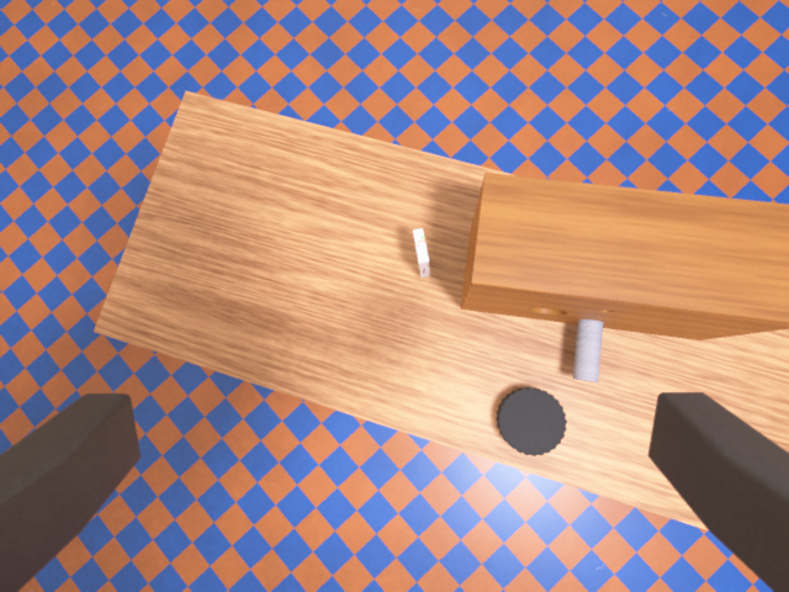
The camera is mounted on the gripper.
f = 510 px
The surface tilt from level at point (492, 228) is 0°.
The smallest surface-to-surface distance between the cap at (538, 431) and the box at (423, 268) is 10.3 cm.
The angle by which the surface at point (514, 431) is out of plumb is 90°.
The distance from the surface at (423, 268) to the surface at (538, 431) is 13.5 cm.
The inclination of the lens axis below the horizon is 80°.
